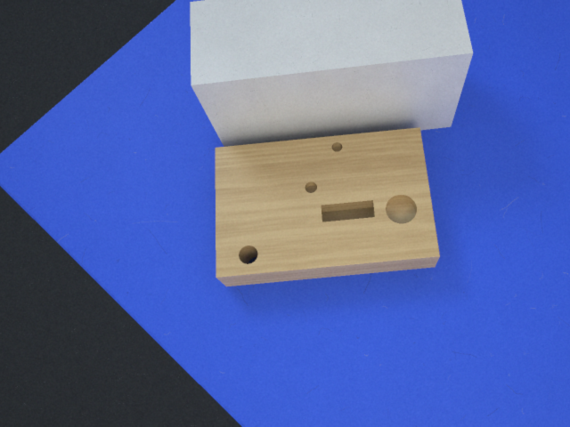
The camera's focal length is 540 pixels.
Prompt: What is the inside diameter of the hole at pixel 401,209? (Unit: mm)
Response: 23 millimeters

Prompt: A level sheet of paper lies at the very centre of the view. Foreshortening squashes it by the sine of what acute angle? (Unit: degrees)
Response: 68°

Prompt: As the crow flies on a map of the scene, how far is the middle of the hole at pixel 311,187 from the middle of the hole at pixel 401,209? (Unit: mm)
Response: 71 millimeters

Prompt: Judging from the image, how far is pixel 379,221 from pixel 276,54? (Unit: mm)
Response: 140 millimeters

